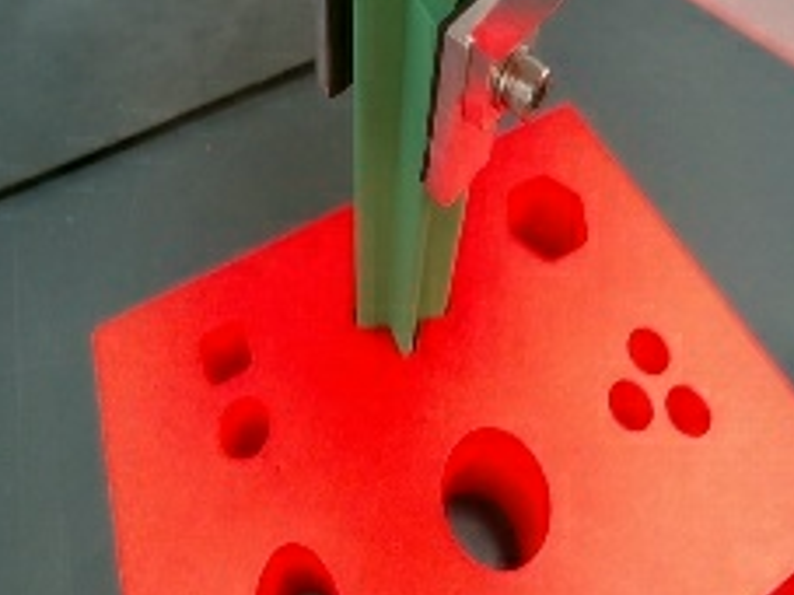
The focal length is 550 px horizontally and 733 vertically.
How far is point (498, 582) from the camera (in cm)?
16.9
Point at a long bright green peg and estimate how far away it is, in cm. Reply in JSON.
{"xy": [393, 141], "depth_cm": 15.2}
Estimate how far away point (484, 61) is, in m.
0.110
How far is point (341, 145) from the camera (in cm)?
32.9
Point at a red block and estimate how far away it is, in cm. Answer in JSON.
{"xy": [383, 491], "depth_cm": 18.4}
